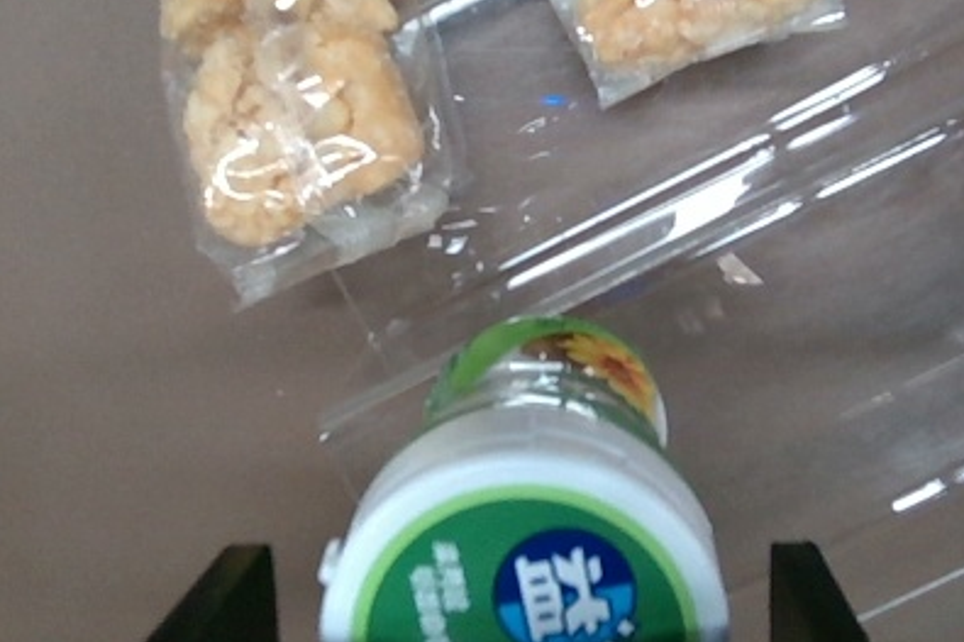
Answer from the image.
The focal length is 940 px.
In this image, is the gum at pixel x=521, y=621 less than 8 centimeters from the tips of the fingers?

Yes.

